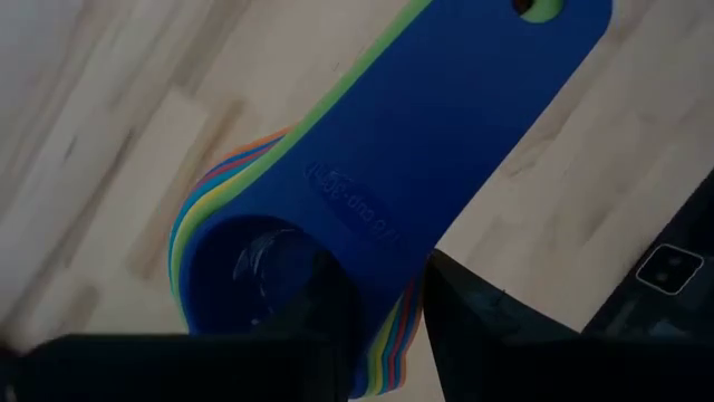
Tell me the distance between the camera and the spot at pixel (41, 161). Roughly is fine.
331 mm

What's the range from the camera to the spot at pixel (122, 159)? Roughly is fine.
333 mm

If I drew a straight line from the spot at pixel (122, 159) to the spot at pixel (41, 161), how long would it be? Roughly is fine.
73 mm

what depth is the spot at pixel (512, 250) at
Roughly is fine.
363 mm

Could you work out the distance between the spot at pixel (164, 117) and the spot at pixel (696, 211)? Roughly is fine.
522 mm

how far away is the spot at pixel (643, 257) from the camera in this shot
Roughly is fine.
361 mm

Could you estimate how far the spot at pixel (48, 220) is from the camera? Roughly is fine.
340 mm

